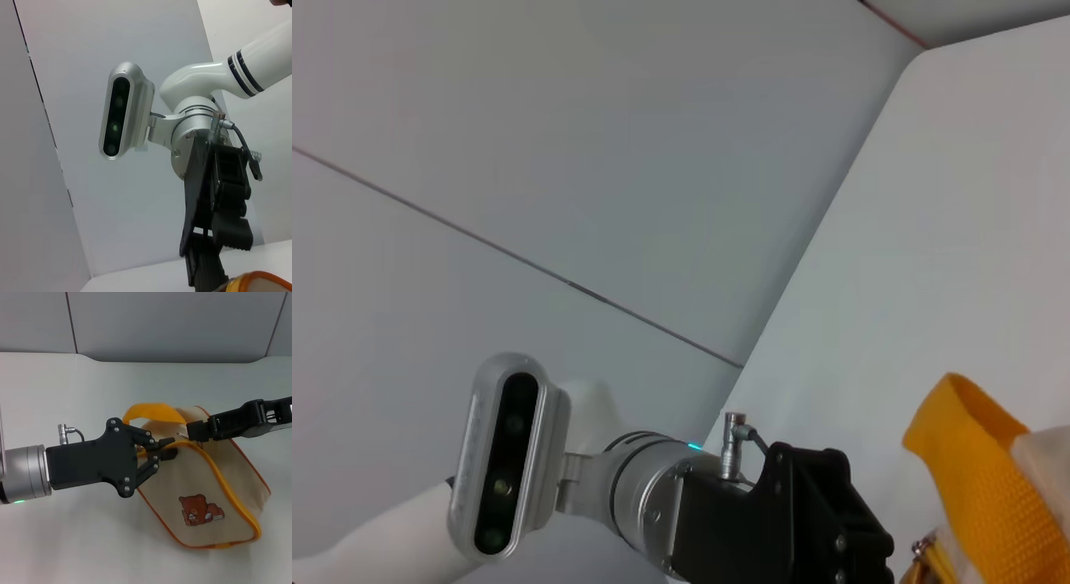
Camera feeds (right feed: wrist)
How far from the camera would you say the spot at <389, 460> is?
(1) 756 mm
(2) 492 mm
(1)
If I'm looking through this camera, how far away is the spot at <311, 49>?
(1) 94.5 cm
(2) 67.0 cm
(2)
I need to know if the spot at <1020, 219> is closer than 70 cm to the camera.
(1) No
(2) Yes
(2)
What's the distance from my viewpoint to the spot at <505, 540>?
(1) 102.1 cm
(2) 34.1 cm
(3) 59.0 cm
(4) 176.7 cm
(2)
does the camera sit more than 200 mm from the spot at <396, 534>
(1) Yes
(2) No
(1)
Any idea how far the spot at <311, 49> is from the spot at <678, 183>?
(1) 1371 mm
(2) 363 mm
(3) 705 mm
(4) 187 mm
(2)
